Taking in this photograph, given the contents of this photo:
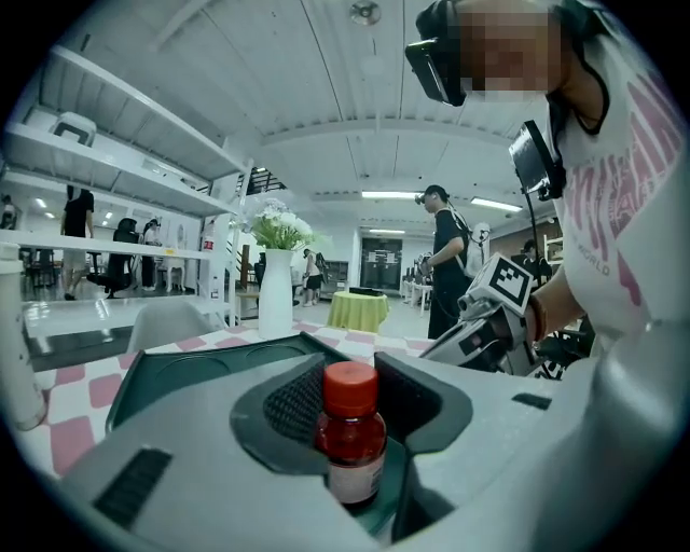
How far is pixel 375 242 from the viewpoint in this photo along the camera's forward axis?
501.6cm

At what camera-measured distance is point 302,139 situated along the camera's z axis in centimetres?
179.2

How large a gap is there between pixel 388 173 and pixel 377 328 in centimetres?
276.8

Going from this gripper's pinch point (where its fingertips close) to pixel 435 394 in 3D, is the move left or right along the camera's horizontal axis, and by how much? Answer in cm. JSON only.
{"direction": "right", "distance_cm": 2.5}

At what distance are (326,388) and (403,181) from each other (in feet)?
11.94

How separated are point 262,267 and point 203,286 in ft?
2.83

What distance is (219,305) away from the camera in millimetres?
1176

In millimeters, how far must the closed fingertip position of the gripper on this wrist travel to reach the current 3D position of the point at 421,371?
52

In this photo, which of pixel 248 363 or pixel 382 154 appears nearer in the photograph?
pixel 248 363

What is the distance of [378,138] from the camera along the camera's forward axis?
191.9cm

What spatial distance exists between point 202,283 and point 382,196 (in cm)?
308.8

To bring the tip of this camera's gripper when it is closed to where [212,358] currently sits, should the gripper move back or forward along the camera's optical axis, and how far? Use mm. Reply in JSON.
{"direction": "forward", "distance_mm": 44}

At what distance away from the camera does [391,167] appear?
2561 millimetres

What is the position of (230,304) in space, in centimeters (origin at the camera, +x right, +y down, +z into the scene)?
(-104.4, 26.9, 126.0)

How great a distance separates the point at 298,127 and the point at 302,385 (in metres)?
2.76

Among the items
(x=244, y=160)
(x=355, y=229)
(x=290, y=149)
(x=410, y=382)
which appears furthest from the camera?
(x=355, y=229)

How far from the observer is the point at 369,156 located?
2358 millimetres

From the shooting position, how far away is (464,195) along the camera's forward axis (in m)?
2.94

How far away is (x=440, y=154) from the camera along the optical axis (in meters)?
1.99

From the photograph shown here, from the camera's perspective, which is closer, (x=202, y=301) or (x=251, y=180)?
(x=202, y=301)

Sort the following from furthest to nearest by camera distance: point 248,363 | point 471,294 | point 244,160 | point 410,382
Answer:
point 244,160 > point 471,294 > point 248,363 > point 410,382

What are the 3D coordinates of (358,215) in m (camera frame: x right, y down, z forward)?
(0.343, -1.813, 4.778)

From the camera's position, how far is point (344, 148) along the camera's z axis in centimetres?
218.5

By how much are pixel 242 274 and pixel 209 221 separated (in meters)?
2.97

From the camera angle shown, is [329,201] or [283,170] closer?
[283,170]

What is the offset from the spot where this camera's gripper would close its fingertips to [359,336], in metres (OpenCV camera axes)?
(0.029, 0.135, 0.362)

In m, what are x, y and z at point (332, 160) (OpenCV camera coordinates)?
(-0.255, -2.008, 2.503)
